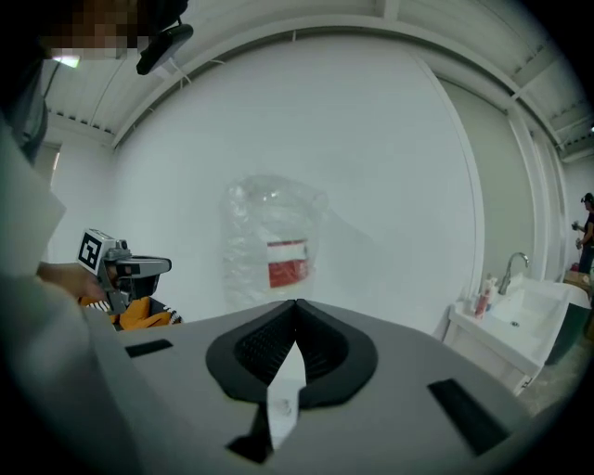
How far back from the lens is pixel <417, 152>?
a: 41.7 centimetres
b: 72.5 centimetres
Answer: a
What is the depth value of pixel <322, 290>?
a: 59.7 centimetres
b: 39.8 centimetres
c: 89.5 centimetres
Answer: b
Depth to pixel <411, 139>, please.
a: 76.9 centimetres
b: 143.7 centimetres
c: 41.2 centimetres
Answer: c
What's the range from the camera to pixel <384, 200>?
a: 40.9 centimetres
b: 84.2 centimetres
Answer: a
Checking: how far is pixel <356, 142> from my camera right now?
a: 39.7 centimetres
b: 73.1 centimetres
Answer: a
